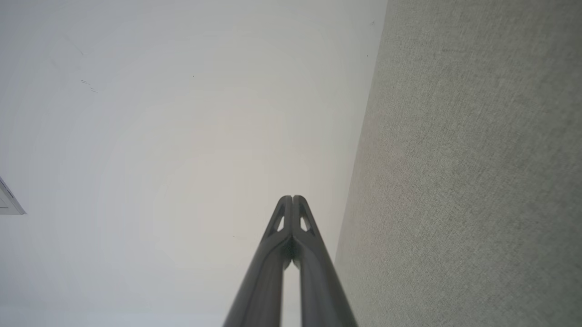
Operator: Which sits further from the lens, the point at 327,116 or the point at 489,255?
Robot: the point at 327,116
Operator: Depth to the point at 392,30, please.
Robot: 27.7 cm
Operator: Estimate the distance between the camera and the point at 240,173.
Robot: 66.9 cm
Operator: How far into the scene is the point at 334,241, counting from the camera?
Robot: 79.9 cm
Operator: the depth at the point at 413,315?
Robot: 21.3 cm
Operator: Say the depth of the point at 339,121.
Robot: 60.5 cm
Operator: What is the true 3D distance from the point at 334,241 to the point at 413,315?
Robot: 60.1 cm
